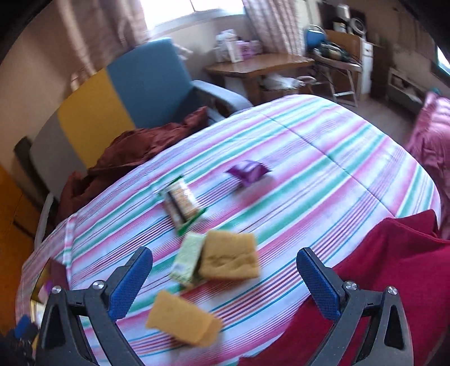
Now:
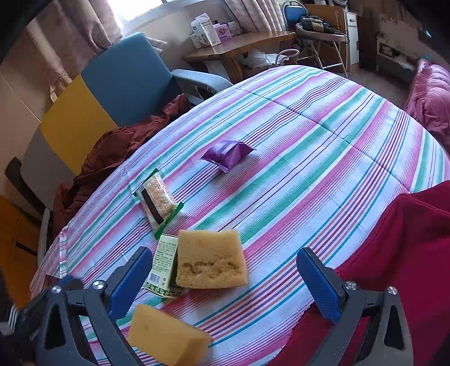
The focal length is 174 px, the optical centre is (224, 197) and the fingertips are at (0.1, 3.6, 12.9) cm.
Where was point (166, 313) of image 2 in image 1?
[184, 300]
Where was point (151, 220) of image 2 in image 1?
[176, 218]
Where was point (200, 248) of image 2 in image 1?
[223, 245]
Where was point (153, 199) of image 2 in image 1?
[178, 201]
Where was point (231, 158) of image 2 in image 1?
[252, 175]
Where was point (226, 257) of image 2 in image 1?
[244, 254]
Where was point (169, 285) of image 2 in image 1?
[193, 274]
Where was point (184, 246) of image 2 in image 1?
[211, 242]
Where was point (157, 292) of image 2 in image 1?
[181, 279]
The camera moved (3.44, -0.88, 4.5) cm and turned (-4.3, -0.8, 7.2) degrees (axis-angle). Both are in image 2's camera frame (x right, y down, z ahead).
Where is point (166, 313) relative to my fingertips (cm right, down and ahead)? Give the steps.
In image 1: (184, 300)
Lens distortion: too large to triangulate
Estimated depth ≈ 17.2 cm
Right of the camera ≈ -7.2 cm
Down from the camera ≈ 14.5 cm
From the fingertips = (right, down, depth) − fingertips = (-7.2, 14.5, 17.2) − (0.1, 3.6, 12.9) = (-7.3, 10.9, 4.3) cm
If I closed now, would that point be between the fingertips? no
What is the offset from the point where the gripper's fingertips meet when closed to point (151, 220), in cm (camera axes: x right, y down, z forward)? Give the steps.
In image 1: (176, 218)
Lens distortion: too large to triangulate
Estimated depth ≈ 23.3 cm
Right of the camera ≈ -10.4 cm
Down from the camera ≈ 3.3 cm
From the fingertips = (right, down, depth) − fingertips = (-10.4, 3.3, 23.3) − (0.1, 3.6, 12.9) = (-10.5, -0.3, 10.4) cm
If I closed now, would that point be between the fingertips? no
